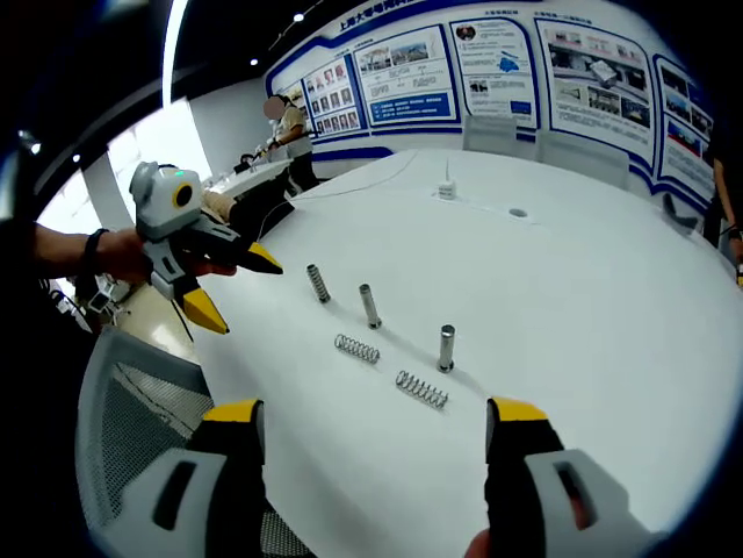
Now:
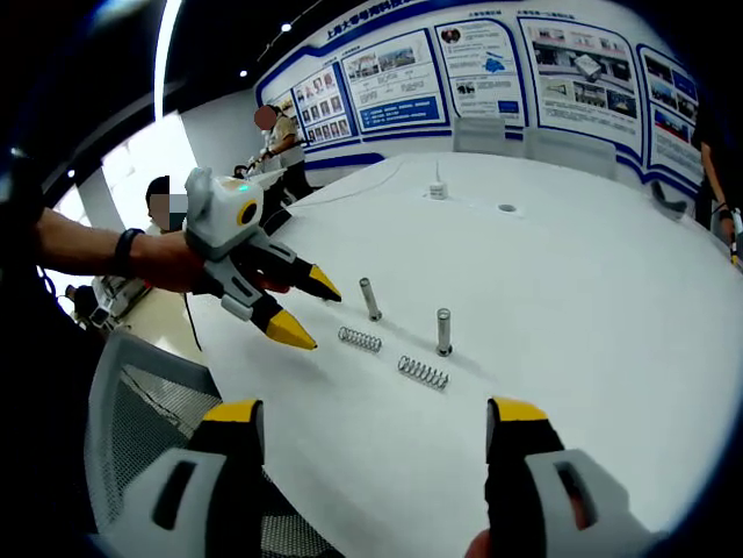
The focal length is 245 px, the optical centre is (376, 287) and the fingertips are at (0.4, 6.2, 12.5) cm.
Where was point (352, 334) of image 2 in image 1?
[349, 342]
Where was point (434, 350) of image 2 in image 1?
[435, 365]
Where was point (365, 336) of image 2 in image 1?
[362, 346]
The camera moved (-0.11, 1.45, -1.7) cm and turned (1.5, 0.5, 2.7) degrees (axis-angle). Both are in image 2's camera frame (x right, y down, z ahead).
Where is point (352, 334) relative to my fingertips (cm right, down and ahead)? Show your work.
Match in image 1: (349, 342)
Lens distortion: small
Without the rotation = (349, 342) rotated by (-1.5, -0.5, -2.7) degrees = (349, 350)
Parallax in y = 350 − 334 = 16 px
Pixels from centre = 350 − 287 = 63 px
Depth = (focal length × move down − pixels from centre × move ahead) / parallax = (245 × 1.45 − 63 × (-1.7)) / 16 = (355.25 − (-107.1)) / 16 = 462.35 / 16 = 28.9 cm
Right of the camera = (x − centre x) × depth / focal length = (352 − 376) × 28.9 / 245 = -2.8 cm
Down from the camera = (y − centre y) × depth / focal length = (334 − 287) × 28.9 / 245 = 5.5 cm
Offset = (right, down, depth) − fingertips = (-2.8, 5.5, 28.9) − (0.4, 6.2, 12.5) = (-3.2, -0.7, 16.4) cm
Is that point where the fingertips would close? no
